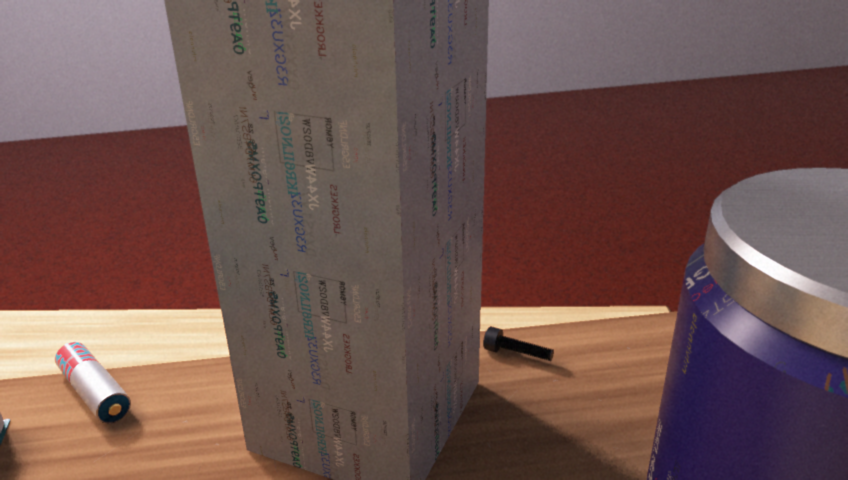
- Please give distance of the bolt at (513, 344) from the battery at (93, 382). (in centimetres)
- The distance is about 18.3 centimeters.
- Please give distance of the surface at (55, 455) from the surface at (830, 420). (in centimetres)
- The distance is about 26.8 centimeters.
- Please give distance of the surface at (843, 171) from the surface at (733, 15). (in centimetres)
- The distance is about 419.8 centimeters.
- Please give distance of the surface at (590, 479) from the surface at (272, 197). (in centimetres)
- The distance is about 15.6 centimeters.
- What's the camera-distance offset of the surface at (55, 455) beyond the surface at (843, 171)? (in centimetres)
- Close to 8.1 centimeters.
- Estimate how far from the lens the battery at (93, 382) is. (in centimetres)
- Somewhere near 29.0 centimeters.
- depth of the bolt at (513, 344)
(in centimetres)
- About 32.0 centimeters.
